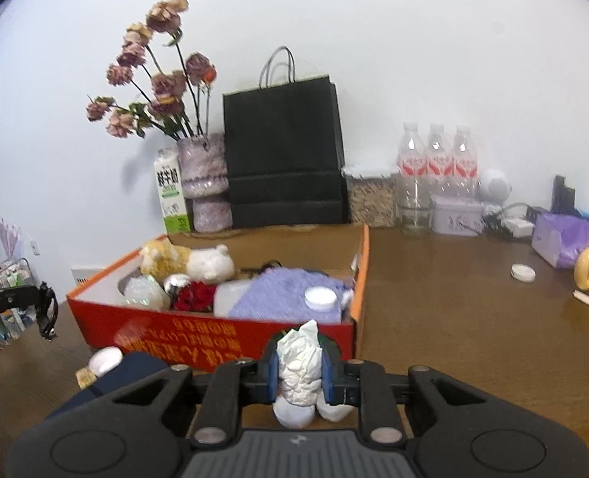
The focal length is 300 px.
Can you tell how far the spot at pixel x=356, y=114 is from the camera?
0.659 metres
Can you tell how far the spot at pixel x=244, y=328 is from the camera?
0.212 metres
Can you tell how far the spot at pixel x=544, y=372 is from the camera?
0.183 metres
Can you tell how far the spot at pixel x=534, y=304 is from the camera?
0.285 metres
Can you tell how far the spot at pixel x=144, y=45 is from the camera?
0.513 metres
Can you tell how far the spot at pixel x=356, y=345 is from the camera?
0.206 metres
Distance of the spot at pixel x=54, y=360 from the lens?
0.275 metres
